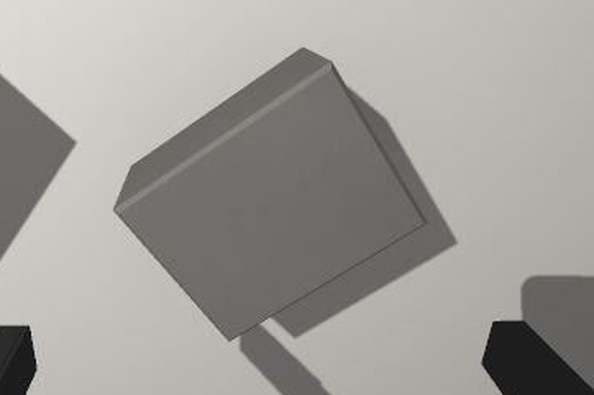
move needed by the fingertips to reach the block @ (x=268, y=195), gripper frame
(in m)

right 0.004 metres, then up 0.015 metres, then forward 0.035 metres

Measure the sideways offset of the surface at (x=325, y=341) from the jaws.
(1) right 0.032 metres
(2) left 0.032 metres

(1) right 0.032 metres

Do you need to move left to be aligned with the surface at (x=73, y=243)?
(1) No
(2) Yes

(2) Yes

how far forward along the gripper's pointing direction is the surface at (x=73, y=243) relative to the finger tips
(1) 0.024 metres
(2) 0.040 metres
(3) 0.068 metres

(3) 0.068 metres

